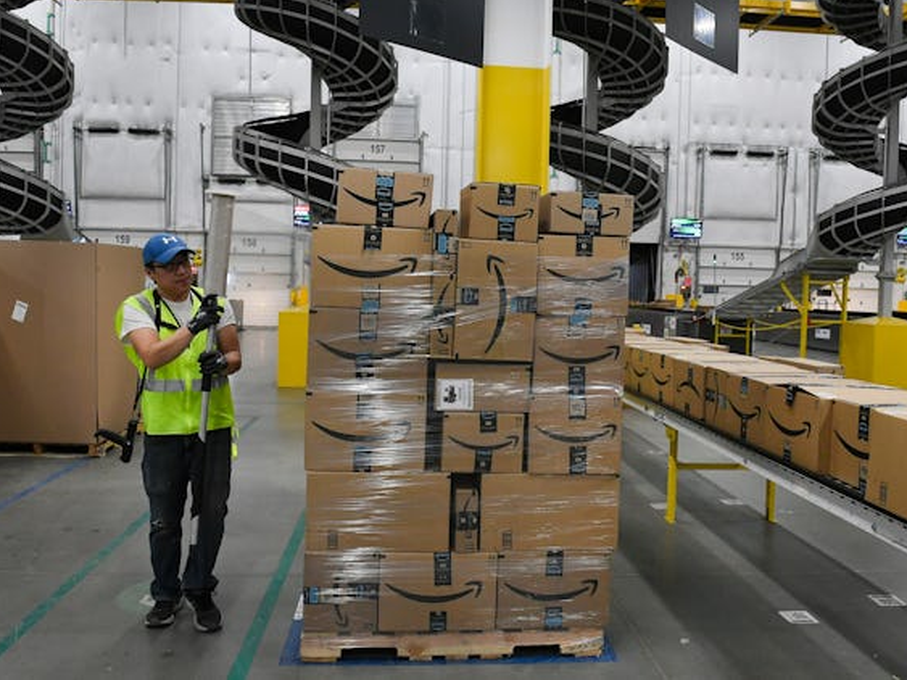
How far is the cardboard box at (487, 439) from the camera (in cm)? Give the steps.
Endpoints: (441, 443), (524, 443)
Physical size ≈ 36.5 cm
Size in the image = 524 - 441 = 83 px
Focal length ≈ 710 px
Depth = focal length × physical size / size in the image = 710 × 36.5 / 83 = 312.2 cm
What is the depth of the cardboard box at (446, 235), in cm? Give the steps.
Endpoints: (445, 208), (443, 255)
Physical size ≈ 21.3 cm
Size in the image = √((445 - 443)² + (255 - 208)²) = 47 px
Depth = focal length × physical size / size in the image = 710 × 21.3 / 47 = 321.8 cm
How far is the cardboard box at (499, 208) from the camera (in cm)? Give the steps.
Endpoints: (458, 212), (539, 212)
Physical size ≈ 36.3 cm
Size in the image = 539 - 458 = 81 px
Depth = focal length × physical size / size in the image = 710 × 36.3 / 81 = 318.2 cm
